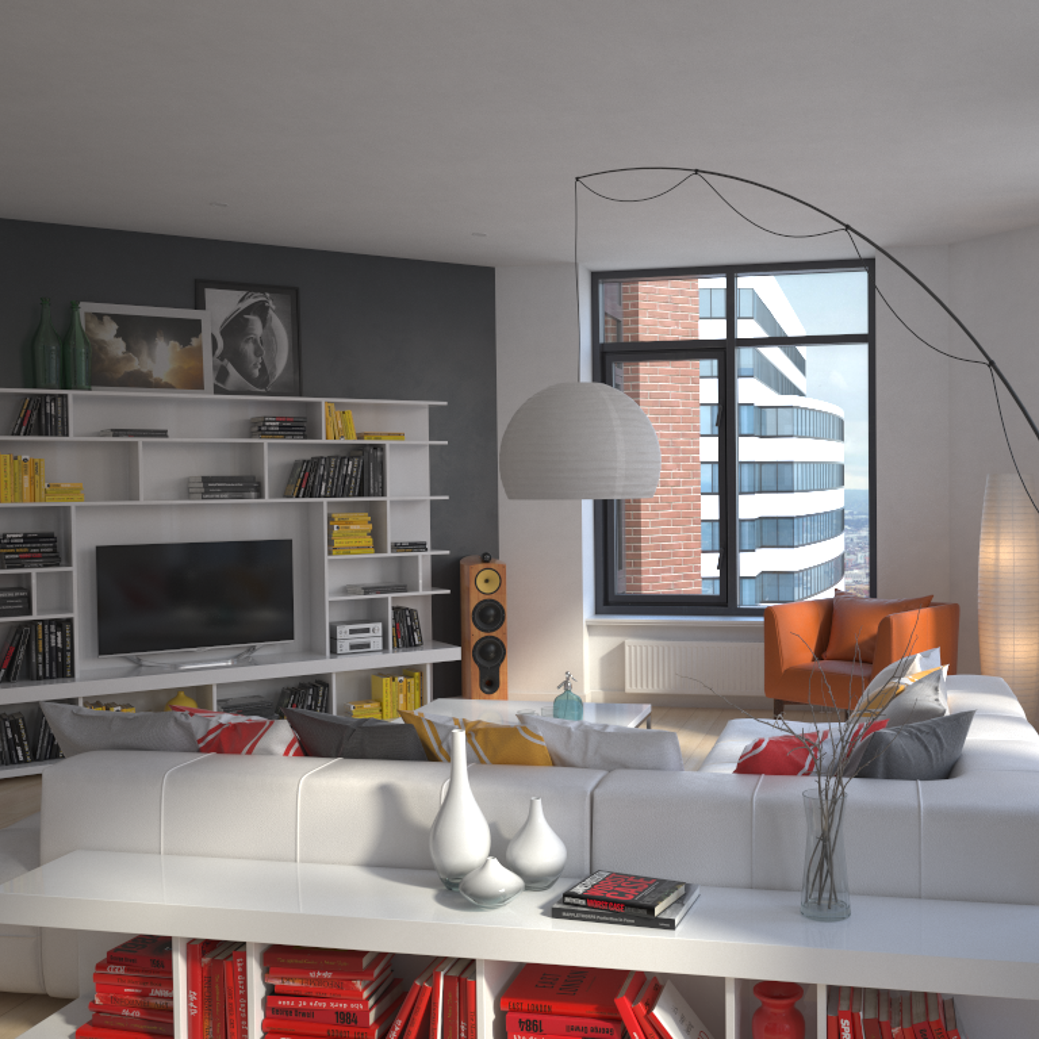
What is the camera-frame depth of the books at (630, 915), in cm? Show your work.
Opposite edges: (562, 896), (690, 909)
Actual size across the line of sight ≈ 30.8 cm
Size in pixels = sqrt((690 - 562)^2 + (909 - 896)^2) = 129 px
Focal length ≈ 1200 px
Depth = focal length * actual size / size in pixels = 1200 * 30.8 / 129 = 286.5 cm
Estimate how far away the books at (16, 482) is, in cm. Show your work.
Opposite edges: (15, 456), (16, 501)
Actual size across the line of sight ≈ 24.0 cm
Size in pixels = sqrt((16 - 15)^2 + (501 - 456)^2) = 45 px
Depth = focal length * actual size / size in pixels = 1200 * 24.0 / 45 = 640.0 cm
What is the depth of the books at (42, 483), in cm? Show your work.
Opposite edges: (41, 459), (41, 501)
Actual size across the line of sight ≈ 22.9 cm
Size in pixels = 501 - 459 = 42 px
Depth = focal length * actual size / size in pixels = 1200 * 22.9 / 42 = 654.3 cm
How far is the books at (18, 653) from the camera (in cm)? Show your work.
Opposite edges: (26, 626), (9, 681)
Actual size across the line of sight ≈ 31.0 cm
Size in pixels = sqrt((26 - 9)^2 + (681 - 626)^2) = 58 px
Depth = focal length * actual size / size in pixels = 1200 * 31.0 / 58 = 641.4 cm
